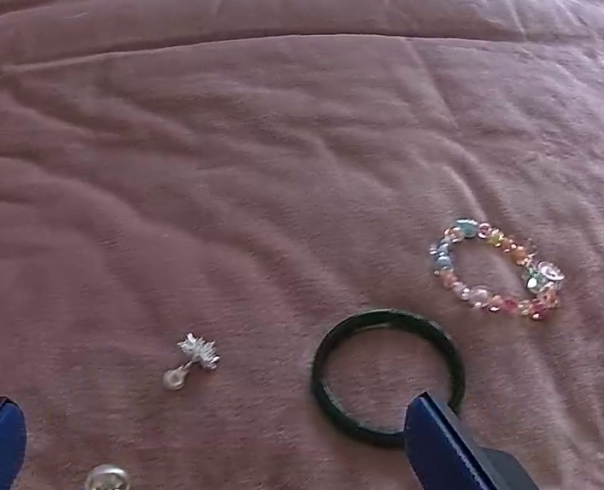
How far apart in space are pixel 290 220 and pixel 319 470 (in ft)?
0.53

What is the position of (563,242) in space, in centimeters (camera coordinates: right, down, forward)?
(17.3, -0.3, 31.4)

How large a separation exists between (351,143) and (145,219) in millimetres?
161

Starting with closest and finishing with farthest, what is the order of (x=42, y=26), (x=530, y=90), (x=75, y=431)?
(x=75, y=431), (x=530, y=90), (x=42, y=26)

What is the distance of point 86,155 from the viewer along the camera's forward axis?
39.0cm

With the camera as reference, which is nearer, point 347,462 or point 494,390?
point 347,462

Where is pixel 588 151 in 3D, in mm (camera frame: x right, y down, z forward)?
(250, -80, 401)

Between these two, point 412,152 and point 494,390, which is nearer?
point 494,390

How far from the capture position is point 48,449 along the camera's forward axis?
0.663 feet

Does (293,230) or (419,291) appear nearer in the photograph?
(419,291)

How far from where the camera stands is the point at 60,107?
439mm

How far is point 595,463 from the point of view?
0.689ft

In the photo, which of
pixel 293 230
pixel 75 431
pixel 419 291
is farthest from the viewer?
pixel 293 230

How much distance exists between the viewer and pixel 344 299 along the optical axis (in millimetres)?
278

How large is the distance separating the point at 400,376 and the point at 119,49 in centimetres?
45.5

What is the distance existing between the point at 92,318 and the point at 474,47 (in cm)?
48.8

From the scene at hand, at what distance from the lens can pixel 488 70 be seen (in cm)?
49.1

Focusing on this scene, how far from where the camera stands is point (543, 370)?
0.811ft

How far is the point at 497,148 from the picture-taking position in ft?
1.29

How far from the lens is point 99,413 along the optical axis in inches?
8.56

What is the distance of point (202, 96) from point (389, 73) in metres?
0.17

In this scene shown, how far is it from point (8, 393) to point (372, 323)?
18.7cm

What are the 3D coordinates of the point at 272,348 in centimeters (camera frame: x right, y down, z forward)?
(-1.4, 5.0, 25.2)
